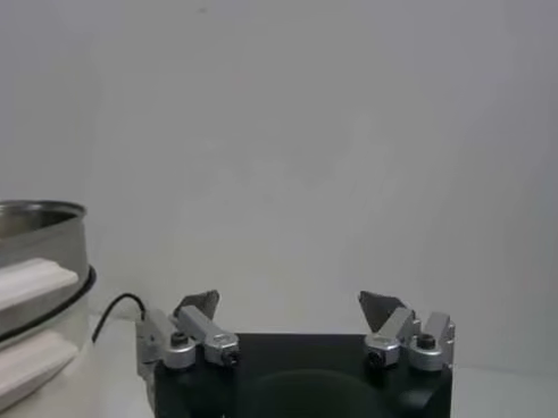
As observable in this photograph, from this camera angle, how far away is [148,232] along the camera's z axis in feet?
1.91

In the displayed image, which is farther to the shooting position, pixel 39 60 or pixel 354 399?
pixel 39 60

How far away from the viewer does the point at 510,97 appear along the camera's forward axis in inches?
16.16

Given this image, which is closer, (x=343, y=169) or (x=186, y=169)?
(x=343, y=169)

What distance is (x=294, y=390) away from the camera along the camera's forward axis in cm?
13.0

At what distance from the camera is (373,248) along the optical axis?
0.48m

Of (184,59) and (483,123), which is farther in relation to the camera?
(184,59)

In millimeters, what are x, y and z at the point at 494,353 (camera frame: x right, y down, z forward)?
(267, 179, 462)

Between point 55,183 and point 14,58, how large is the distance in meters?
0.22

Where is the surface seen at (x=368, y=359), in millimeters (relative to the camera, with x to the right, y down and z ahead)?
(36, 61, 150)

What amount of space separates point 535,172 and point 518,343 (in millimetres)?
207

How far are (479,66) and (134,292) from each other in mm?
581

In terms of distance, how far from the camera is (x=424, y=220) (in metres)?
0.46

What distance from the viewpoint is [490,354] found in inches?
18.26

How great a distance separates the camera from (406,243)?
0.47 metres

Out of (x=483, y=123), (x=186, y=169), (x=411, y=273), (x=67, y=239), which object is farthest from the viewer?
(x=186, y=169)

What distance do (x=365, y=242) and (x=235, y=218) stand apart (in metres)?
0.18

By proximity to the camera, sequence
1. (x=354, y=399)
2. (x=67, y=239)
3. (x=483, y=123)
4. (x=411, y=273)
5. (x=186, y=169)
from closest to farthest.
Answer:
1. (x=354, y=399)
2. (x=67, y=239)
3. (x=483, y=123)
4. (x=411, y=273)
5. (x=186, y=169)

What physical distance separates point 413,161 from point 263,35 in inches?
9.82

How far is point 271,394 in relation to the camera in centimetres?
12.8

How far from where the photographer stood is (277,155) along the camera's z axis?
0.50m

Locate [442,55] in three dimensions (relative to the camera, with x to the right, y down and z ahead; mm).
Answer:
(185, -174, 423)

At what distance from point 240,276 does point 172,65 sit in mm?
318
